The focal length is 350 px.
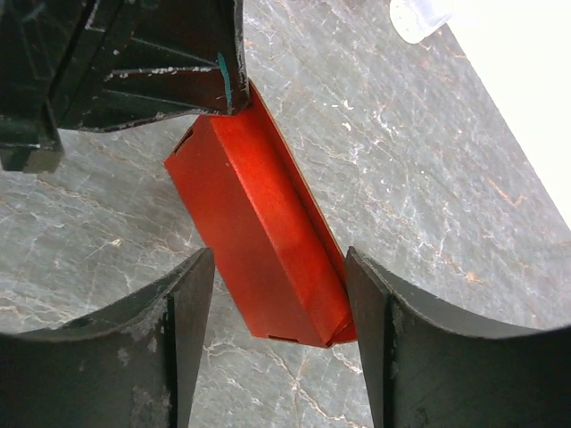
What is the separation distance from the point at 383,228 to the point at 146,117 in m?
0.257

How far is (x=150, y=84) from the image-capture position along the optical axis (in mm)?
116

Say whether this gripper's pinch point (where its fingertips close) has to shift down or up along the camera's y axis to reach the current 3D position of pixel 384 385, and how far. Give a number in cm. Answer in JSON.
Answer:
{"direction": "down", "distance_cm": 3.0}

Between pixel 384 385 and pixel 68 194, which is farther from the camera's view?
pixel 68 194

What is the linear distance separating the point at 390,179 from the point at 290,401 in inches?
8.95

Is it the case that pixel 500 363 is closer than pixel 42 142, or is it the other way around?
pixel 500 363

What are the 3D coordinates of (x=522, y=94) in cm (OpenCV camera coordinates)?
(39.2, -19.7, 56.8)

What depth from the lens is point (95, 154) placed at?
0.653ft

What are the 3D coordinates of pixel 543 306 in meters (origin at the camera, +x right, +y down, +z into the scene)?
(0.375, 0.132, 0.497)

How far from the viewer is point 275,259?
0.526 ft

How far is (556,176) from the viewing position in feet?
2.045

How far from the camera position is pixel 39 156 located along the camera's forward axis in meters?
0.077

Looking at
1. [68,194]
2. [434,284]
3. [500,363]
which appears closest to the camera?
[500,363]

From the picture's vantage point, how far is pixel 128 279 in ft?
0.635

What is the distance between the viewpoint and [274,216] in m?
0.159

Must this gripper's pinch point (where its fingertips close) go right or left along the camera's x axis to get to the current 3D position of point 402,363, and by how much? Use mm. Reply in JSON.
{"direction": "right", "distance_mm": 31}

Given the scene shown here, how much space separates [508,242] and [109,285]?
500mm

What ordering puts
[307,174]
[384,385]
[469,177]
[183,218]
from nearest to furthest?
[384,385] → [183,218] → [307,174] → [469,177]

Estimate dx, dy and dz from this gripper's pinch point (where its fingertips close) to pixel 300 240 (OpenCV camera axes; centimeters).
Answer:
(1.0, -0.6, 1.2)

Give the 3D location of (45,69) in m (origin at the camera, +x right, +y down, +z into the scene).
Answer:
(-0.047, -0.029, 0.068)

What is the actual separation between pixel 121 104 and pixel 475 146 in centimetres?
50.1

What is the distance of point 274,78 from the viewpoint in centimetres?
29.5

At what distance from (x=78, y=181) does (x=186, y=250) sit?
71mm

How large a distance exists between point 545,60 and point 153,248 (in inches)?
24.60

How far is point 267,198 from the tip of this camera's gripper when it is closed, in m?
0.028

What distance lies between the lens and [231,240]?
7.43 inches

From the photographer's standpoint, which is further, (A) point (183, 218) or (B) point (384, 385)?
(A) point (183, 218)
